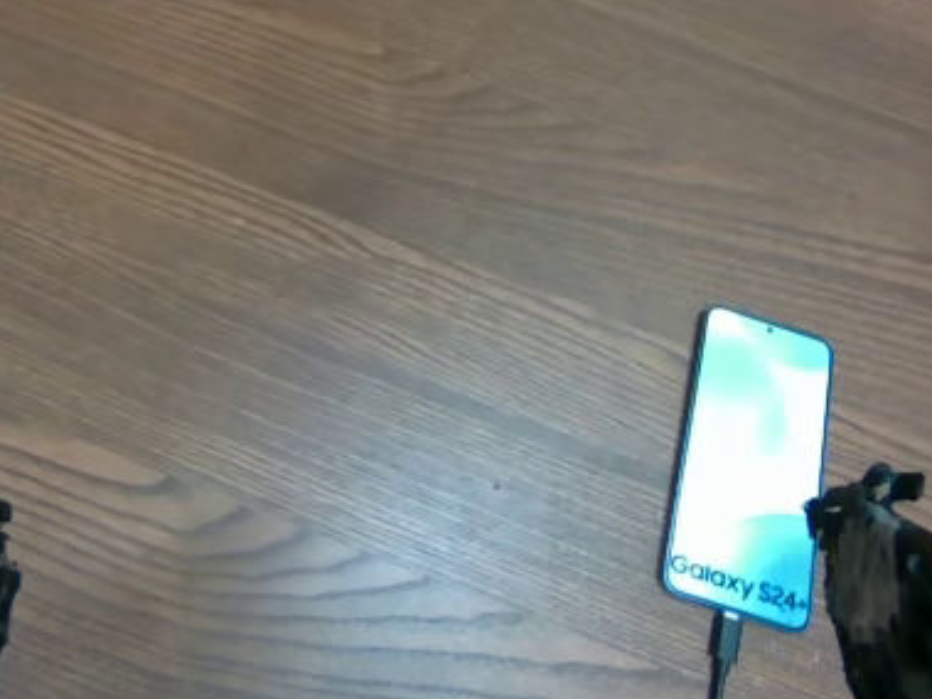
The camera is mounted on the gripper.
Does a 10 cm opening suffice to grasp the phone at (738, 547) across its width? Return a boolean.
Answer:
true
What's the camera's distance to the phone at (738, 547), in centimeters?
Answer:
40.1 cm
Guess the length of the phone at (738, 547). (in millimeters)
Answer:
154 mm
